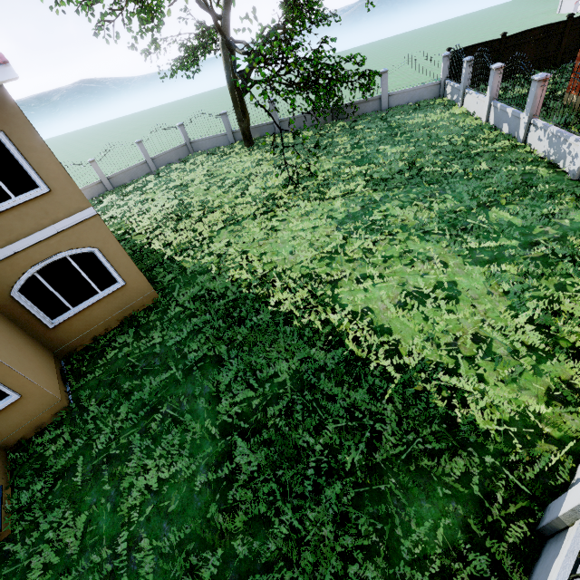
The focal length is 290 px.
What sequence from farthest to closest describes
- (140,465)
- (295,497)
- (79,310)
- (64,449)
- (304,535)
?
(79,310) > (64,449) > (140,465) > (295,497) > (304,535)

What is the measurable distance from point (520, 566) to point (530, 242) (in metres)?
7.14

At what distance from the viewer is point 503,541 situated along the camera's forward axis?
3977 mm

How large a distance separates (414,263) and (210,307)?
611 cm

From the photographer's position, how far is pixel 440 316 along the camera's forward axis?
267 inches

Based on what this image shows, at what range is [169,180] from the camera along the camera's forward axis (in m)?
20.2

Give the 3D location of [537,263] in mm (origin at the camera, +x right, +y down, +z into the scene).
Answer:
(6163, -665, 7211)

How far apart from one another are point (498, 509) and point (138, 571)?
5438 millimetres

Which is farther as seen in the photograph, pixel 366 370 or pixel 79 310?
pixel 79 310

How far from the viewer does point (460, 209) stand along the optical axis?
948 centimetres

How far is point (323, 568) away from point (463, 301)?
19.4 ft

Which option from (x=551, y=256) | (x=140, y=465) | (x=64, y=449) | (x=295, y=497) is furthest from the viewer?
(x=551, y=256)

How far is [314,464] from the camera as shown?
16.2 feet

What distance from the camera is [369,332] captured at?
263 inches

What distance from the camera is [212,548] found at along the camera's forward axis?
182 inches

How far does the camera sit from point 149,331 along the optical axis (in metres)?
8.56

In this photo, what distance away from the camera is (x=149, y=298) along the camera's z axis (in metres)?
9.55

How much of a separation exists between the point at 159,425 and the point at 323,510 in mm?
3849

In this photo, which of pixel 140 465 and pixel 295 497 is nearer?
pixel 295 497

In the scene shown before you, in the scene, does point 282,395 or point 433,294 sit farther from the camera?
point 433,294

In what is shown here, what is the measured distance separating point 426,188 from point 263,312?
7895mm

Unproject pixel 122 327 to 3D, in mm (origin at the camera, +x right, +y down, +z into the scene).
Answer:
(-5117, 1151, 8875)

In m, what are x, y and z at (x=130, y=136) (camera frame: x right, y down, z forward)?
(-24.03, -23.07, 43.56)
